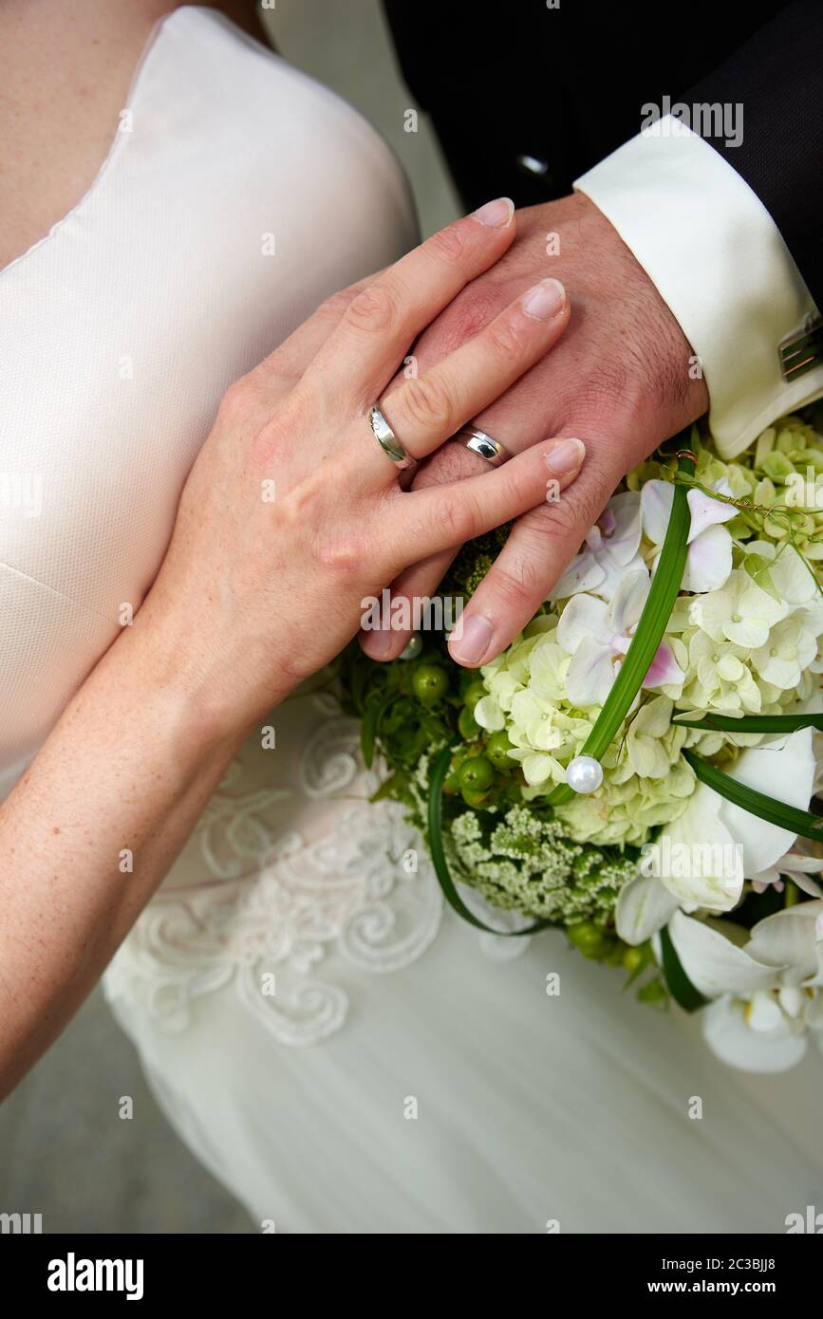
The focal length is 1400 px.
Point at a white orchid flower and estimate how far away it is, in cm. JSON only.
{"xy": [609, 641], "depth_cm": 51.6}
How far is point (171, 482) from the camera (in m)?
0.564
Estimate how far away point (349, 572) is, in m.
0.537
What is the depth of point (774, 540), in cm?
53.4
